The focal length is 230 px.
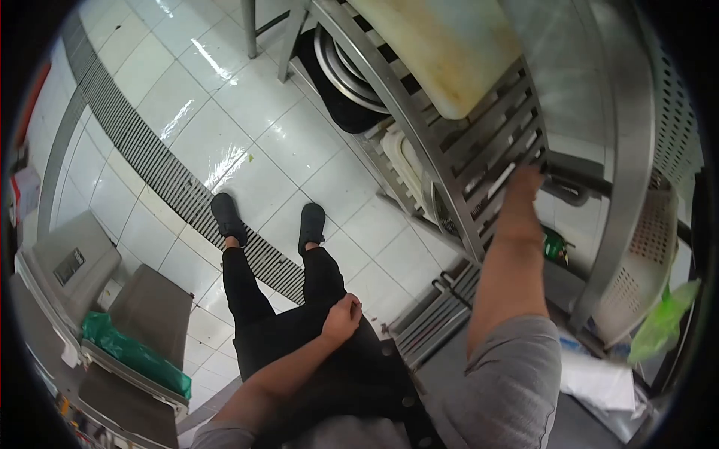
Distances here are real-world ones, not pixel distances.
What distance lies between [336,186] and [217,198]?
578 mm

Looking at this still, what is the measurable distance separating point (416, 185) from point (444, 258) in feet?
3.839

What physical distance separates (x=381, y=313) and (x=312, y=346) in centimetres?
125.9

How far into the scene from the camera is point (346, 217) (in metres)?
1.190

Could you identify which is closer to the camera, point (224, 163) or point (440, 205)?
point (440, 205)

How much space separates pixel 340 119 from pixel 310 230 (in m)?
0.632

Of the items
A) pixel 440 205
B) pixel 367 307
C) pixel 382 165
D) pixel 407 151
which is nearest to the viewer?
pixel 407 151

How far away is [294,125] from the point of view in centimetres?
93.2

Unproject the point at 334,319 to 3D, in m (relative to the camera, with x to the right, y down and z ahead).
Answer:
(-0.063, 0.230, 0.526)

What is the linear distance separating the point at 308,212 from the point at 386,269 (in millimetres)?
644

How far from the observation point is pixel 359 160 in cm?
110.3

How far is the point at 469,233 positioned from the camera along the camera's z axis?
0.539 m

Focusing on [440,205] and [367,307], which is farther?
[367,307]

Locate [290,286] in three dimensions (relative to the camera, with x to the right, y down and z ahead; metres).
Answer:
(-0.397, 0.349, 1.244)

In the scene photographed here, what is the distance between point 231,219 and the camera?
37.52 inches

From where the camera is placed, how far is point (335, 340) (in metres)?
0.489

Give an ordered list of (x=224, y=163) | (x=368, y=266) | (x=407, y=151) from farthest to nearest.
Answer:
(x=368, y=266) → (x=224, y=163) → (x=407, y=151)

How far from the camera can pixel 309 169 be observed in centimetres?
103.7

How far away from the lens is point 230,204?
94.1 centimetres

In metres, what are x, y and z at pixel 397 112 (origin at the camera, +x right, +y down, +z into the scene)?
(0.065, -0.196, 0.361)

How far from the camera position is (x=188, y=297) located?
96.0cm

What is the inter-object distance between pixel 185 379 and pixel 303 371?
2.178ft

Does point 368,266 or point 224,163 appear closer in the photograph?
point 224,163
